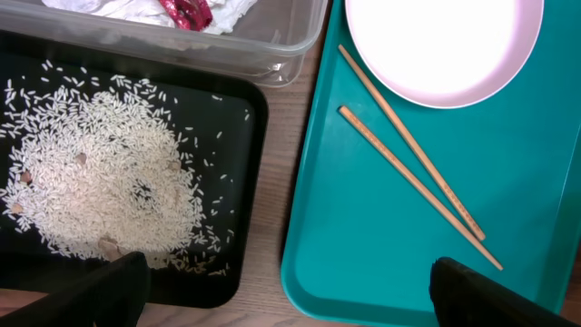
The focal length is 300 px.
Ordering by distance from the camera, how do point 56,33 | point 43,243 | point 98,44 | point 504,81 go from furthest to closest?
point 504,81 > point 43,243 > point 98,44 > point 56,33

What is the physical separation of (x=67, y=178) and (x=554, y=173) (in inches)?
18.83

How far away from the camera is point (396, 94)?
0.27 metres

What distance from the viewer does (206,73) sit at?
232 millimetres

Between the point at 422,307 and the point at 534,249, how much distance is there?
0.457 feet

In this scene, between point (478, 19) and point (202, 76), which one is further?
point (478, 19)

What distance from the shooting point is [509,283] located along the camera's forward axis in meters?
0.32

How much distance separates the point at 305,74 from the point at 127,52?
151 mm

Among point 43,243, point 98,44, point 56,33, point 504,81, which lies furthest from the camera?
point 504,81

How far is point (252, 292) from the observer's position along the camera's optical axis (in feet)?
0.94

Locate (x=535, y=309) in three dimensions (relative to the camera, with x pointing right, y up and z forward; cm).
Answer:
(5.2, -3.1, 6.2)

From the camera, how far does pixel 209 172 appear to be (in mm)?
268

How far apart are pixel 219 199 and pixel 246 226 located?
36 millimetres

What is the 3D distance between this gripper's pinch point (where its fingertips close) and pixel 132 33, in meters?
0.16

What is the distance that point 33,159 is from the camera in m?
0.25

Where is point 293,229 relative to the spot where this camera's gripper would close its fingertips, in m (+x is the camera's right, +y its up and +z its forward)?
(0.003, -0.027, 0.182)

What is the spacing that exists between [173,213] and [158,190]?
0.03 metres

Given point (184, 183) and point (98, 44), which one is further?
point (184, 183)

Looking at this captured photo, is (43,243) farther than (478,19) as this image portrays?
No

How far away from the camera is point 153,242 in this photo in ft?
0.87

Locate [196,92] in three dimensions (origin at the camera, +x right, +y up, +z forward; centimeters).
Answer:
(-8.4, 6.4, 26.1)

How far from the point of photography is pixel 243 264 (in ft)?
0.93

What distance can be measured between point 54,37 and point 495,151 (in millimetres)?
401

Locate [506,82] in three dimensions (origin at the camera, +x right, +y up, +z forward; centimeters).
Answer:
(20.4, 7.8, 27.7)

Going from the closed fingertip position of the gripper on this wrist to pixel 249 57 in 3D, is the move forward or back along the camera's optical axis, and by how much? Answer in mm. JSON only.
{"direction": "forward", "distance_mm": 103}

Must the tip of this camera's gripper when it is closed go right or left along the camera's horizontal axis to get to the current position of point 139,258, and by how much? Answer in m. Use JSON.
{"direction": "left", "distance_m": 0.046}

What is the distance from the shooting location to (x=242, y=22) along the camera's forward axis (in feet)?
0.84
